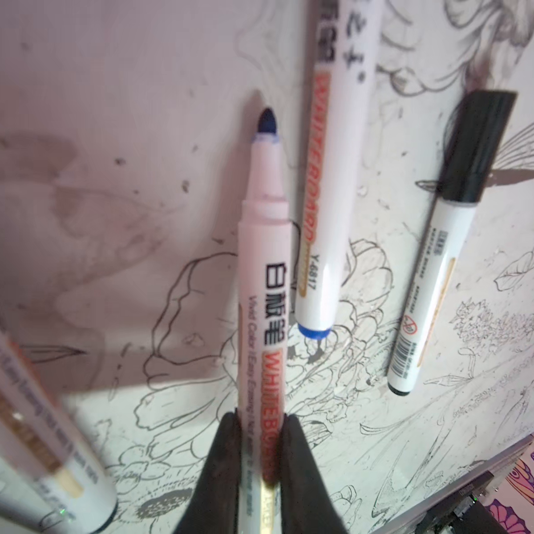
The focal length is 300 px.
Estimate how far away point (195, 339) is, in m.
0.095
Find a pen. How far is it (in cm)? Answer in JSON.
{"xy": [487, 106], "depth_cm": 9.6}
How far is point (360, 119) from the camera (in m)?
0.070
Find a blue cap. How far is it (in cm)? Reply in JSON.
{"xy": [315, 334], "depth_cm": 10.2}
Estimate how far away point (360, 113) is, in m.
0.070
